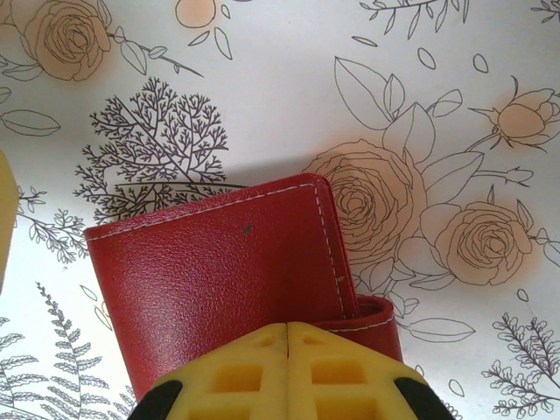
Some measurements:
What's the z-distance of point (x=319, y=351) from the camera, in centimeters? about 7.3 cm
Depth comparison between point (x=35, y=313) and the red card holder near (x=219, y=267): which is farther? point (x=35, y=313)
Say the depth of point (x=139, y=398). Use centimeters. about 10.8 cm
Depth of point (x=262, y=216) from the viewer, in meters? about 0.095 m
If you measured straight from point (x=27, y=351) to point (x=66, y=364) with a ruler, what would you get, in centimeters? about 1.5 cm
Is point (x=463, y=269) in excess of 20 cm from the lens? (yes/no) no
